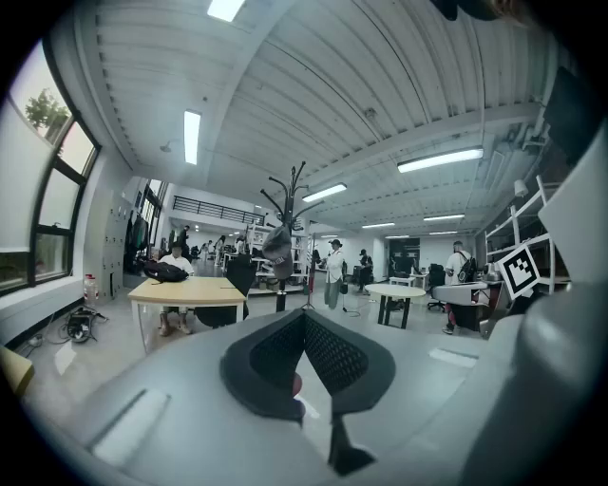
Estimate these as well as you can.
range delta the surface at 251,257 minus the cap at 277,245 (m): 0.99
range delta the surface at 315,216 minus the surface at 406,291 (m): 3.23
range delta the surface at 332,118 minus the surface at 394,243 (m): -3.91
